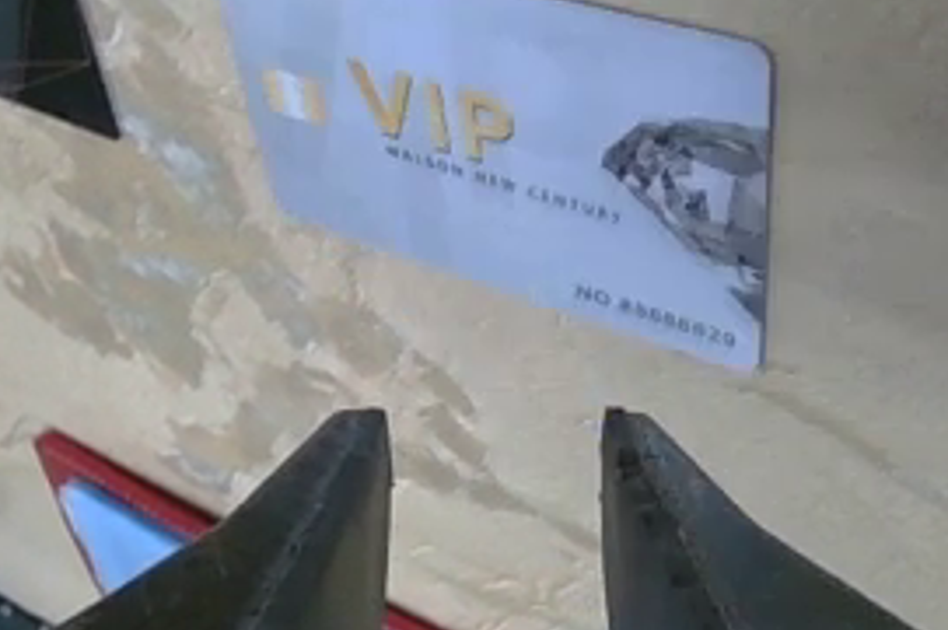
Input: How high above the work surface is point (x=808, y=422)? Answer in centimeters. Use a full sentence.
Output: Measured up from the work surface, point (x=808, y=422) is at 0.0 centimeters.
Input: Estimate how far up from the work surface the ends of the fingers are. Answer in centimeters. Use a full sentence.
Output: The tool tip's height over the work surface is 4.6 centimeters.
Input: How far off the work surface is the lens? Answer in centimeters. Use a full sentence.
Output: The lens's height over the work surface is 12.5 centimeters.
